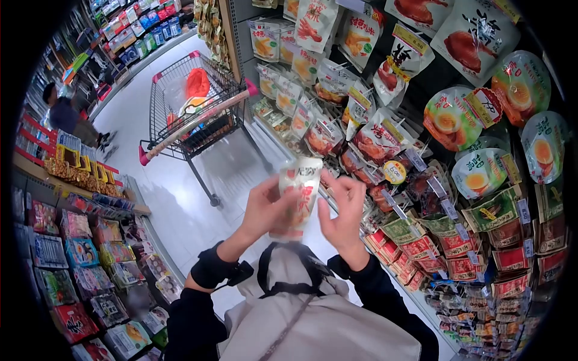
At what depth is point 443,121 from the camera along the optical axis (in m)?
0.38

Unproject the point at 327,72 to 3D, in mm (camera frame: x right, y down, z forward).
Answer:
(125, -418, 592)

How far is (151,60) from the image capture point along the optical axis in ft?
4.20

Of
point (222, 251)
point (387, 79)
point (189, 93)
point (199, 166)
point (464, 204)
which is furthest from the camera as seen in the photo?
point (199, 166)

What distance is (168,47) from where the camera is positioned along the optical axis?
52.15 inches

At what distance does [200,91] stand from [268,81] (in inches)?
18.44

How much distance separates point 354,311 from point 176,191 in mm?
1551

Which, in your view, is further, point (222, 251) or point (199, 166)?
point (199, 166)

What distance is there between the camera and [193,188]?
1.38 metres

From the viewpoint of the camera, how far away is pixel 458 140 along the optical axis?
0.37 metres

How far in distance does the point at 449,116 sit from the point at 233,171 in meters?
1.39

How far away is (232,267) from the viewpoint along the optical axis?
32.3cm

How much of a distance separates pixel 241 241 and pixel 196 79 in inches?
47.42

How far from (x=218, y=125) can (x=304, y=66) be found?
1.657ft

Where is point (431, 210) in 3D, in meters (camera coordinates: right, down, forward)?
(0.579, 0.110, 0.624)

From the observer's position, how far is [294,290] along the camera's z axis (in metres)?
0.38

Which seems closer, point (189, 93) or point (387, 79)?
point (387, 79)

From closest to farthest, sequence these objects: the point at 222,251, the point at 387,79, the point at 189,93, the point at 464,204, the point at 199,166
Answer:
the point at 222,251
the point at 387,79
the point at 464,204
the point at 189,93
the point at 199,166

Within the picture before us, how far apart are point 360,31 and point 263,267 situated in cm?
75.9

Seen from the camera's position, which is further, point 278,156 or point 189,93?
point 278,156

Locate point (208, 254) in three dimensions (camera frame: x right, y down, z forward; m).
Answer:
(-0.167, 0.136, 0.313)

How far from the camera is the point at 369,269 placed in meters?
0.31

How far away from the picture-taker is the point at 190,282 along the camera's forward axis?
0.964ft
